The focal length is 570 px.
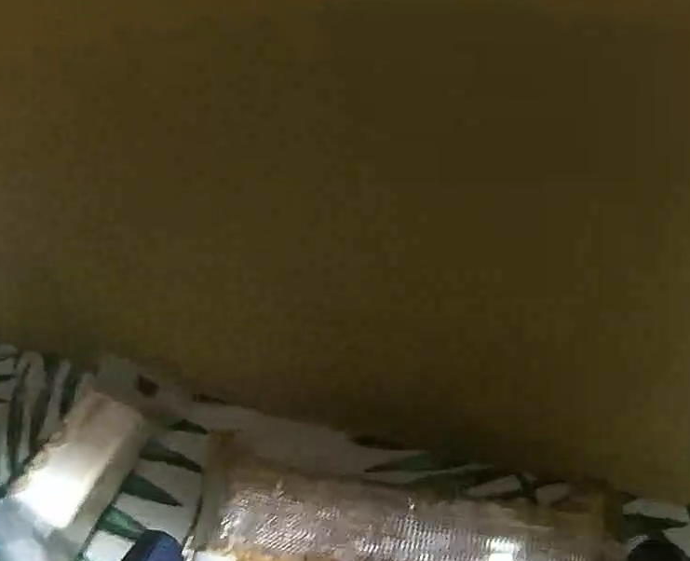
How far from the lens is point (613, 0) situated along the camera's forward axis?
53mm

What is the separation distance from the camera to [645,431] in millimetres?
101

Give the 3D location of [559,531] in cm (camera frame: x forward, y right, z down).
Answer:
(9.9, 4.2, 4.8)

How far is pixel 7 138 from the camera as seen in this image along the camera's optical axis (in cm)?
10.3

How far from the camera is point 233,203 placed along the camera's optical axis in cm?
9.7

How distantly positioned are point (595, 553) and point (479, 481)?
0.125ft

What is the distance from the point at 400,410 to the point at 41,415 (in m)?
0.12

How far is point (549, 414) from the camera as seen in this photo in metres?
0.11

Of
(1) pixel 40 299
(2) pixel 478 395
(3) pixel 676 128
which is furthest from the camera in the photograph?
(1) pixel 40 299

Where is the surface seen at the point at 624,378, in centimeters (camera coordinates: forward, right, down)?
(9.3, 5.0, 1.6)

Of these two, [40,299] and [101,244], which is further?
[40,299]

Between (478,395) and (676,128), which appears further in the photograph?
(478,395)

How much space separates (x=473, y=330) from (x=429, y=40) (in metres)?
0.05

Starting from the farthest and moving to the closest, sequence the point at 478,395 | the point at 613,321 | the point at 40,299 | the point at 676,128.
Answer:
the point at 40,299, the point at 478,395, the point at 613,321, the point at 676,128

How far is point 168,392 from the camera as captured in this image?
15.3 centimetres

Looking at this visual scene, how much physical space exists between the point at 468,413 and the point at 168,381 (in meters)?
0.09

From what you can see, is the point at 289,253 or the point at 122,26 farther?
the point at 289,253

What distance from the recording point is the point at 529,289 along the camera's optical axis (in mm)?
88

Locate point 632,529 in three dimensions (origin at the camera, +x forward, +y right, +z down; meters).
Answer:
(0.115, 0.068, 0.058)

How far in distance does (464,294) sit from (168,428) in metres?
0.10

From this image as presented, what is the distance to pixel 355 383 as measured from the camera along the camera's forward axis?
0.12 meters

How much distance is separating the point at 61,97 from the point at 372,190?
0.192 feet

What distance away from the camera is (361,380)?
0.12m
